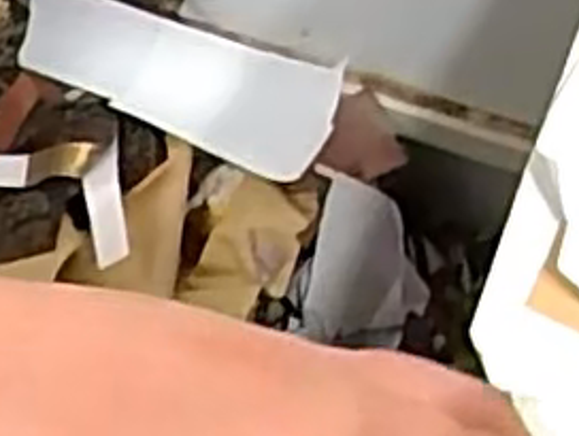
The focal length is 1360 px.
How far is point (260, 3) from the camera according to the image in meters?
0.80

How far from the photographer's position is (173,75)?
31.36 inches

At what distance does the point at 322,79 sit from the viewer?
2.546 ft

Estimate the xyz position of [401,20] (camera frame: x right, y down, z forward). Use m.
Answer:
(0.063, -0.112, 0.760)

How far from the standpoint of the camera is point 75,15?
0.80 m

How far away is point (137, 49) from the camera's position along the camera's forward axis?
2.627ft

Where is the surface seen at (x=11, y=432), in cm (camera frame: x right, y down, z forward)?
(-3.8, 3.0, 19.0)

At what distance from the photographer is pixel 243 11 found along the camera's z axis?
2.650ft

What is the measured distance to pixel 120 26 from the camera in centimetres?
80.1

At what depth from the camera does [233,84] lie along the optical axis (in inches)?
31.09

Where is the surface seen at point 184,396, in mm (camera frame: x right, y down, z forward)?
(-15, 26, 197)

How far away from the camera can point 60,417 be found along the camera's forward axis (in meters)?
0.19
